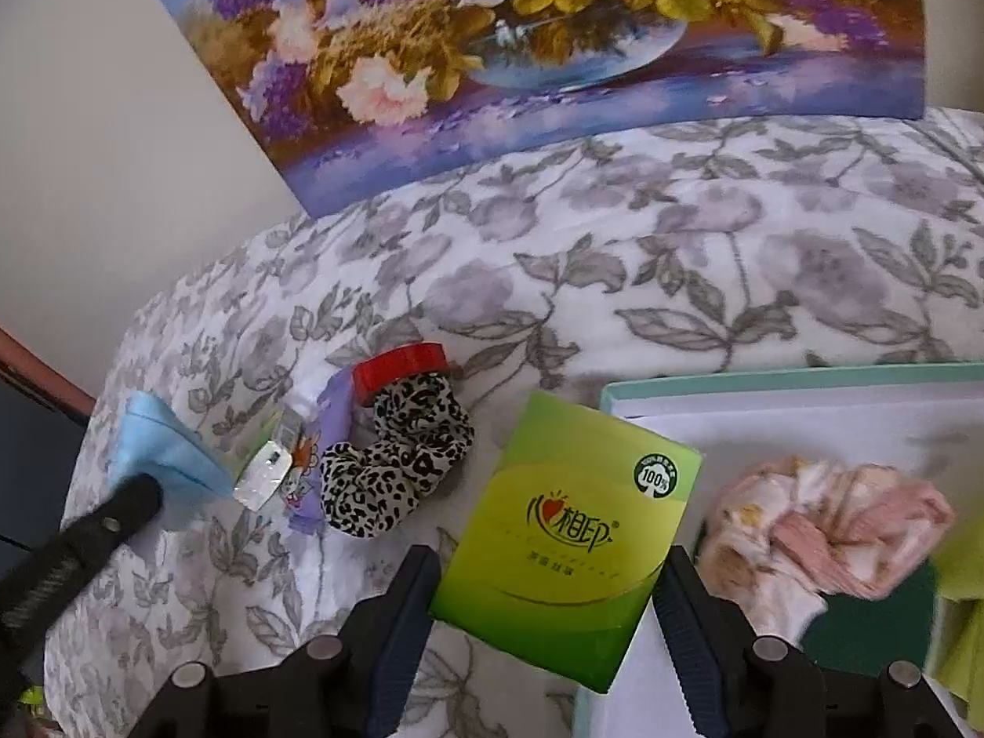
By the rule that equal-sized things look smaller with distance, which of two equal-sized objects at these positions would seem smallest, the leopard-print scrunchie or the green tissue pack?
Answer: the leopard-print scrunchie
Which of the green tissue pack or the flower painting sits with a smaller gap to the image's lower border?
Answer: the green tissue pack
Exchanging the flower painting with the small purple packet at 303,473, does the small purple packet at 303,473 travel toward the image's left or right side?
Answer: right
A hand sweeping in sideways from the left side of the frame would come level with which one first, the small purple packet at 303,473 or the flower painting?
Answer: the small purple packet
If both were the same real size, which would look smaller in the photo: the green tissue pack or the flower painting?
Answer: the flower painting
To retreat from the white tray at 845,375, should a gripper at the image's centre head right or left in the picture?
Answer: left
